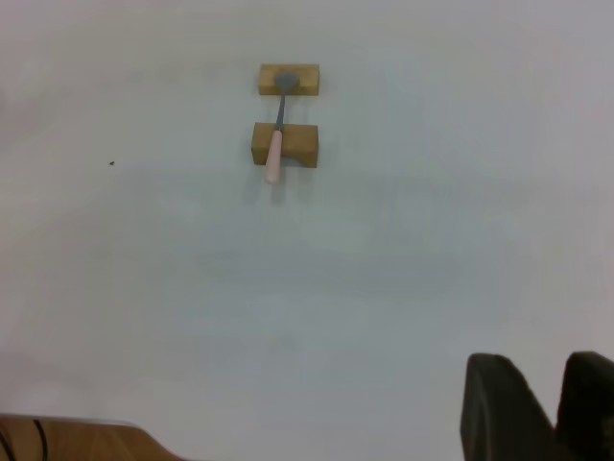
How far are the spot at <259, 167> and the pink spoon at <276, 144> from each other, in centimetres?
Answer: 3 cm
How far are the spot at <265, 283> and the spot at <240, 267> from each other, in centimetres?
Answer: 3 cm
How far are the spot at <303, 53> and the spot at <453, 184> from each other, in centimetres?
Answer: 22 cm
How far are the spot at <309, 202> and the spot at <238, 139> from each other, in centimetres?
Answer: 10 cm
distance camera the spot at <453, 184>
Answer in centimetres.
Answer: 55 cm
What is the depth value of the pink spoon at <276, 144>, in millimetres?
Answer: 542 mm
